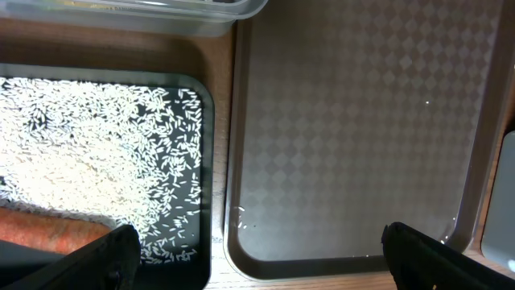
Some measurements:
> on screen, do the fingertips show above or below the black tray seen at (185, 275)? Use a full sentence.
The fingertips appear above the black tray seen at (185, 275) in the image.
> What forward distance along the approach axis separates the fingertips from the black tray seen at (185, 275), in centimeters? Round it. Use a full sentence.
Moving straight along its axis, the tool tip reaches the level of the black tray seen at (185, 275) after 10 cm.
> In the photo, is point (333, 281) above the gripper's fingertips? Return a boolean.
False.
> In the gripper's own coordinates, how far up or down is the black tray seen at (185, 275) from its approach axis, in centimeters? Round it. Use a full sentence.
The gripper's vertical error to the black tray seen at (185, 275), expressed in its own frame, is 15 cm down.
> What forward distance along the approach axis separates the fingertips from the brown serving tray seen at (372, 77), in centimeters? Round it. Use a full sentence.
Moving straight along its axis, the tool tip reaches the level of the brown serving tray seen at (372, 77) after 20 cm.
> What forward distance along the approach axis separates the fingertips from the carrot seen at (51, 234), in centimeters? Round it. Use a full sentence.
Moving straight along its axis, the tool tip reaches the level of the carrot seen at (51, 234) after 8 cm.
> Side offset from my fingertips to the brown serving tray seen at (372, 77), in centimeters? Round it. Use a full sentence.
Laterally, the brown serving tray seen at (372, 77) lies away from the gripper tips by 12 cm to the right.
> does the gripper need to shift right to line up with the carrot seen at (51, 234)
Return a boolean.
false
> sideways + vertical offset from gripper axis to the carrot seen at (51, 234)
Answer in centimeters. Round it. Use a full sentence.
To center the carrot seen at (51, 234) on the tool axis, the gripper moves 17 cm to the left and 8 cm down.
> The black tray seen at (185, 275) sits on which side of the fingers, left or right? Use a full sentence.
Measured against the claw, the black tray seen at (185, 275) lies left.
